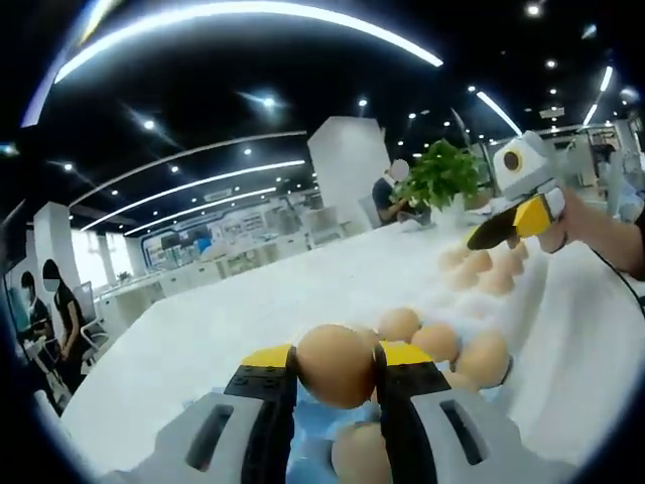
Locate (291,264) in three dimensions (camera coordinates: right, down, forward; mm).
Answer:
(-155, 75, 831)

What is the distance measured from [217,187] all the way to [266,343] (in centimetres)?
544.5

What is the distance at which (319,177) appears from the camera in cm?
402.9

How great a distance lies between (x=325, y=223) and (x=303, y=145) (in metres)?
2.416

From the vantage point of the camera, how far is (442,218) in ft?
2.489

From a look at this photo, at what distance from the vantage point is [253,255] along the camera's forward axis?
282.4 centimetres

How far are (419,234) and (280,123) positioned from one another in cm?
361.4

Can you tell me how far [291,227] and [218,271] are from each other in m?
1.462

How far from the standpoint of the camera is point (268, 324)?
0.348 meters

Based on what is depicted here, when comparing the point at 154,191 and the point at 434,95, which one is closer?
the point at 434,95

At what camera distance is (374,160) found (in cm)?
350.4

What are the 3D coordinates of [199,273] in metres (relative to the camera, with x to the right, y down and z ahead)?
(-1.565, 0.333, 2.170)

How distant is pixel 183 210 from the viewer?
4574 millimetres

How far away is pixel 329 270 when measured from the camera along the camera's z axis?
2.011 feet

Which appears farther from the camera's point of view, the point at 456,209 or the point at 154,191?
the point at 154,191

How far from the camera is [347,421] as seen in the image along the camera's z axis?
96mm
